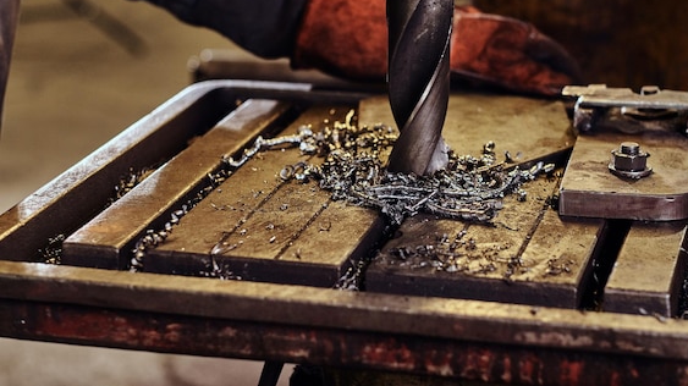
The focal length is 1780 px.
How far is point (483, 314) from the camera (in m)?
1.090
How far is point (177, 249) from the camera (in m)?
1.181
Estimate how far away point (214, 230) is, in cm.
121.2
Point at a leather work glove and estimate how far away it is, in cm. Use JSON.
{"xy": [473, 37], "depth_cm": 152.7}
